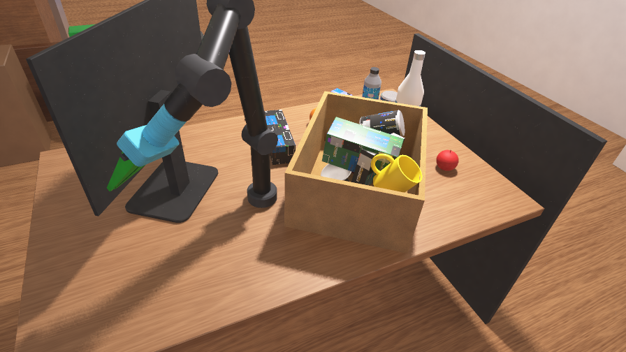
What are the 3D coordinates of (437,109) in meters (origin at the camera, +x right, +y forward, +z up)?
(0.460, 1.421, 0.246)

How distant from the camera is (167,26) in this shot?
2.792 ft

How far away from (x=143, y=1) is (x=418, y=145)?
28.16 inches

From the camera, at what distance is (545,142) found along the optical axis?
1.057 m

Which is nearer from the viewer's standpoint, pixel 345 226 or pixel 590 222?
pixel 345 226

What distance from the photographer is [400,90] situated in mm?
1123

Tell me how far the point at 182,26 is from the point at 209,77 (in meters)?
0.457

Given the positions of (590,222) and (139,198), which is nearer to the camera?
(139,198)

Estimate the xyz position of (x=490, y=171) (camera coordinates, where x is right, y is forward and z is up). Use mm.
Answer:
(533, 1158, 14)

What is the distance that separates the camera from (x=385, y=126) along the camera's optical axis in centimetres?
101.4

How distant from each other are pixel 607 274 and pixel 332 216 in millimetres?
1495

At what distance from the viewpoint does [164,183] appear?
3.376 feet

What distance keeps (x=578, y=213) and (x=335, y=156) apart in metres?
1.667

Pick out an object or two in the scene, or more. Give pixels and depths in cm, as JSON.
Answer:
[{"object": "box", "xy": [284, 136], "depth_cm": 113.4}, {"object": "bottle", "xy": [372, 84], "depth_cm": 134.1}, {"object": "monitor", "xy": [121, 97], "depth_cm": 74.1}, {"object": "mug", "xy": [395, 174], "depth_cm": 82.8}]

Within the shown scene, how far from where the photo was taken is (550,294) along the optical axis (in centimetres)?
157.3

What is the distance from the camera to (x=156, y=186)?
101.9 centimetres

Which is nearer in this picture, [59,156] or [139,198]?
[139,198]

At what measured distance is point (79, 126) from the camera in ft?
2.133
